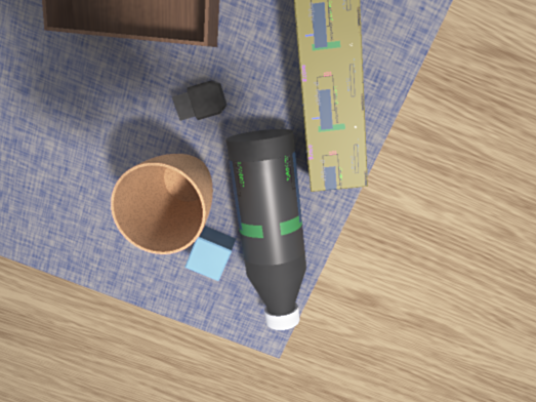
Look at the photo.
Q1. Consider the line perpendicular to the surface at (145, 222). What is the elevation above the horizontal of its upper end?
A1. Approximately 5°

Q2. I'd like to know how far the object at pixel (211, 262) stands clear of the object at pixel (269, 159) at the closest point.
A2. Approximately 0.3 inches

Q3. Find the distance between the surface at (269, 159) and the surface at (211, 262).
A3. Approximately 4.2 inches

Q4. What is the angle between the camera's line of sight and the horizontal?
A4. Approximately 73°

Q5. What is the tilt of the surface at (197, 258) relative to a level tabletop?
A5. Approximately 0°

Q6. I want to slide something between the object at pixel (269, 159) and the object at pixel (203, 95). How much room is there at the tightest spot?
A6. Approximately 0.7 inches

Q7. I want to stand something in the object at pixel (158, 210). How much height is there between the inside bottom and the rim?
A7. Approximately 3.4 inches

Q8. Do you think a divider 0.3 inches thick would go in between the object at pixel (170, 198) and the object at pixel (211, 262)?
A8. Yes

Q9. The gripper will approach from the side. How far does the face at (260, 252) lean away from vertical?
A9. Approximately 71°

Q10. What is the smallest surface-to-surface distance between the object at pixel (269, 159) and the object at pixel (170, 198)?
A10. Approximately 0.6 inches

